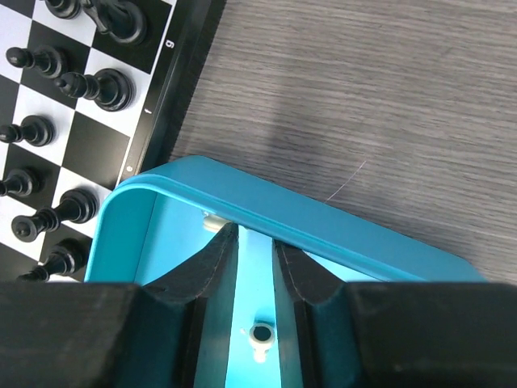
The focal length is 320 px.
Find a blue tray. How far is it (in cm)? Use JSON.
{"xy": [149, 228], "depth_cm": 18.3}
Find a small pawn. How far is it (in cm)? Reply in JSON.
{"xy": [22, 182], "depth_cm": 16.6}
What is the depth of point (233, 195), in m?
0.13
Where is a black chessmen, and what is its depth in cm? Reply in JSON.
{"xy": [77, 206], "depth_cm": 16.0}
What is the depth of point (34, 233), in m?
0.14
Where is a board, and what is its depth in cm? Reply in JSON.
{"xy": [101, 147], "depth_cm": 16.0}
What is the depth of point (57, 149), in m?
0.16
